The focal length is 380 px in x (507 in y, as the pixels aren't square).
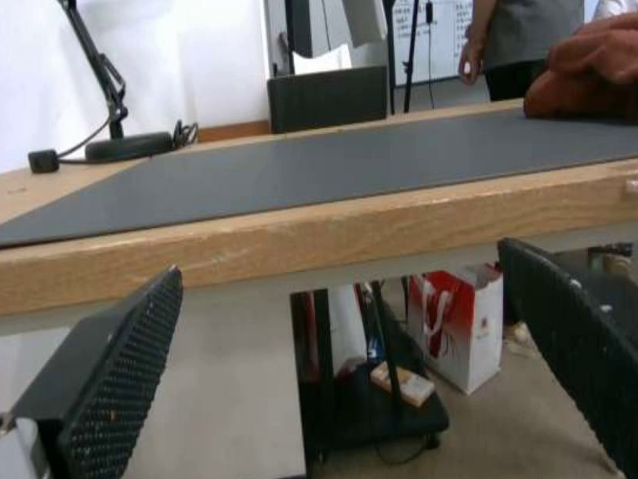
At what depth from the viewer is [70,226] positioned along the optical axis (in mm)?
268

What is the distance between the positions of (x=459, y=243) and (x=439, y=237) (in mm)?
14

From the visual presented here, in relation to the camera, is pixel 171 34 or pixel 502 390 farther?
pixel 502 390

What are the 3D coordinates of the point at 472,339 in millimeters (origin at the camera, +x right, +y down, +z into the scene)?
(499, 244, 1261)

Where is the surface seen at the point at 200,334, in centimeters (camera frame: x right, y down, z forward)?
(-28.5, 17.1, 91.4)

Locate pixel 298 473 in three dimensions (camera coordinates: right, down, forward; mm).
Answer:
(-55, 472, 1036)

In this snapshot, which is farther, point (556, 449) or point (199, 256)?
point (556, 449)

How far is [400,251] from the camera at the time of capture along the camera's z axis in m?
0.24

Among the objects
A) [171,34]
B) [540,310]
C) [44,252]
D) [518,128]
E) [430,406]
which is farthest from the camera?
[430,406]

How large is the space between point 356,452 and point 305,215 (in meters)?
1.02

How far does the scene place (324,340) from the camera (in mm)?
1057

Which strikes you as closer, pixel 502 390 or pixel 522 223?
pixel 522 223

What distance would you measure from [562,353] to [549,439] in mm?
1321

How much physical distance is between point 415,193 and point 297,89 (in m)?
0.53

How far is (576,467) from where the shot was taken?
108.8 cm

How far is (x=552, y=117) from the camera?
17.77 inches

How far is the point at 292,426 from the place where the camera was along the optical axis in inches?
39.26

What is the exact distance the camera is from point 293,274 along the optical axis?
245mm

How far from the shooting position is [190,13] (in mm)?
882

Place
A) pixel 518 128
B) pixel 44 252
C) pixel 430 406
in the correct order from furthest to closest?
pixel 430 406 > pixel 518 128 > pixel 44 252

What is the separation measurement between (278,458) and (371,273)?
2.924 feet

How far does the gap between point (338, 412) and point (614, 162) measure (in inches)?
39.62

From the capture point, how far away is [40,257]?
231 millimetres
